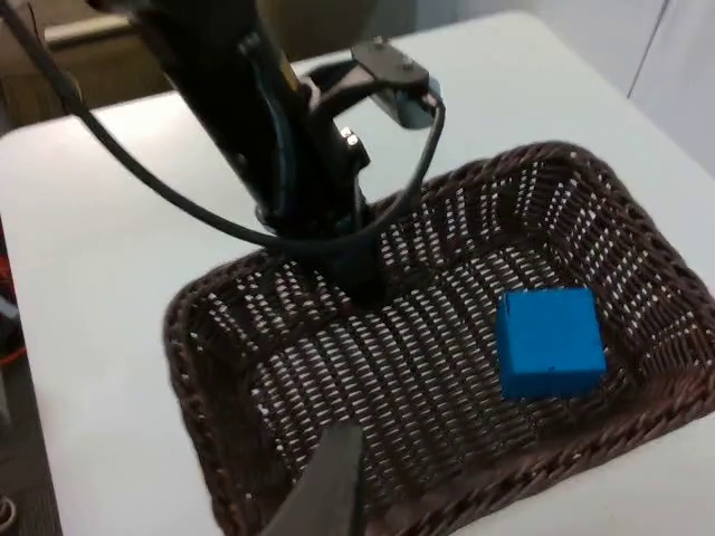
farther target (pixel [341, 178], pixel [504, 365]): pixel [504, 365]
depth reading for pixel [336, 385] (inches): 21.0
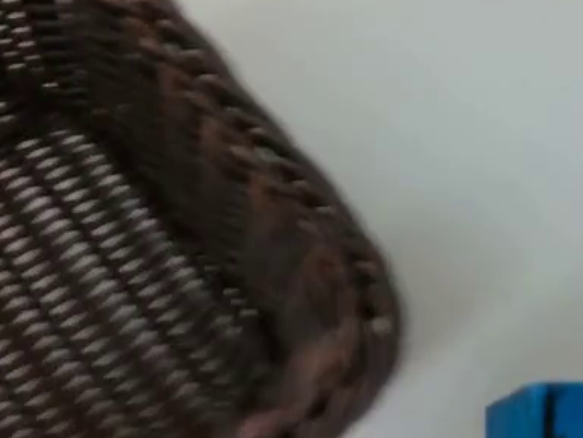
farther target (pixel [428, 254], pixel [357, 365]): pixel [428, 254]
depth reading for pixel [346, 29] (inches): 19.6
